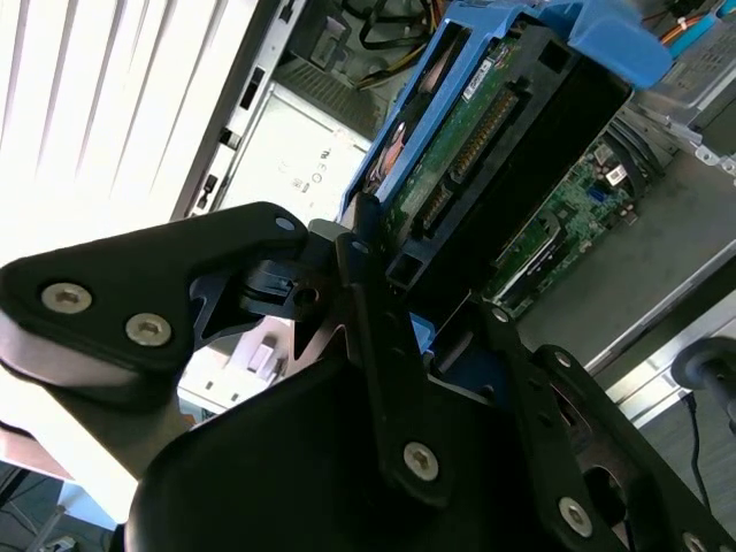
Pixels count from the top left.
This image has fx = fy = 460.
In three-dimensional space, how far apart are the disk at 495,125 and point 422,449 in centimetres? 7.9 cm.
Guess how far the disk at 495,125 is from the lens. [centimetres] 11.1 cm.
distance camera point 311,20
[centimetres] 26.2 cm.
In three-dimensional space, how far apart are point 311,20 and point 634,294 in centimetres? 33.2 cm.
camera to point 634,294 distance pls
[centimetres] 38.5 cm.
Quick one: depth of point 422,449 in centimetres? 6.8 cm.
Which is closer to where the photo was taken from, point 508,354 or point 413,167? Point 508,354.
